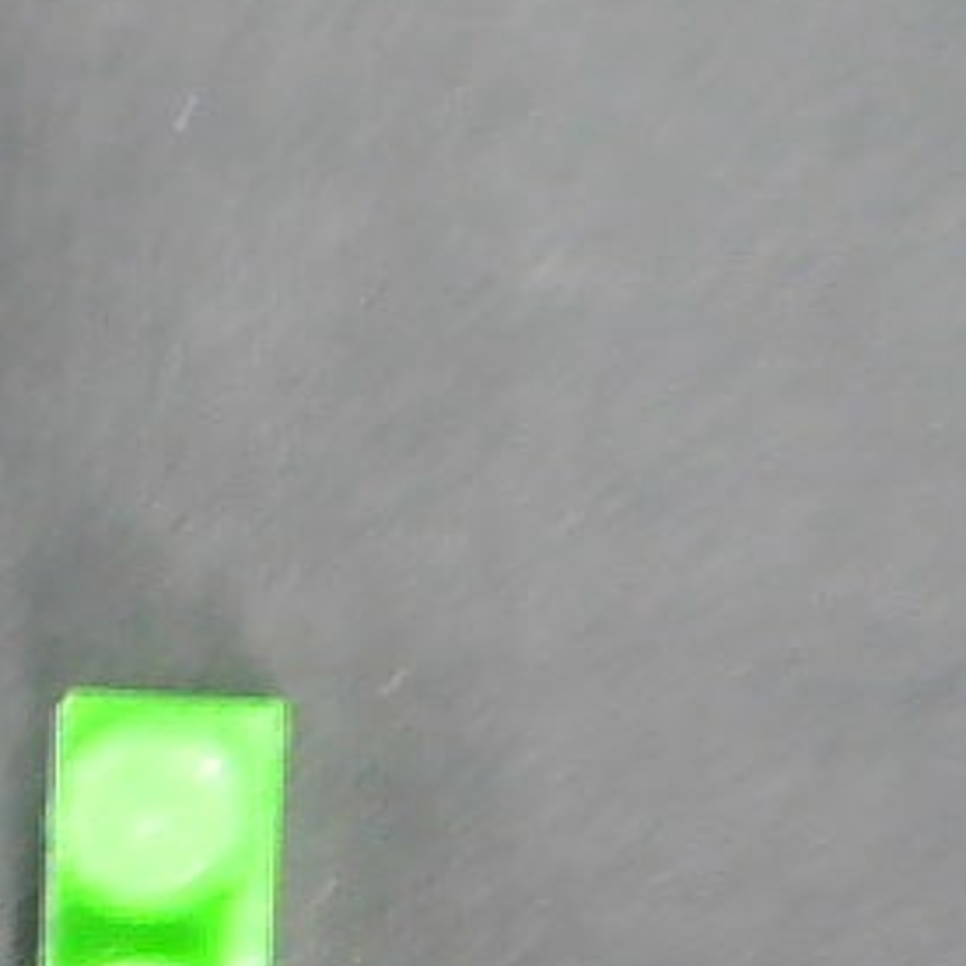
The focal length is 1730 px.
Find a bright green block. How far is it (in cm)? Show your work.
Location: (162, 775)
Opposite edges: (45, 910), (272, 924)
Size in pixels = sqrt((272 - 45)^2 + (924 - 910)^2) = 227 px
Physical size: about 3.0 cm
Depth = focal length * physical size / size in pixels = 1730 * 3.0 / 227 = 22.9 cm
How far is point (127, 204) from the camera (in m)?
0.279
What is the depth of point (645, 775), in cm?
27.4
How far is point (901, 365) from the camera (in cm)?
27.8
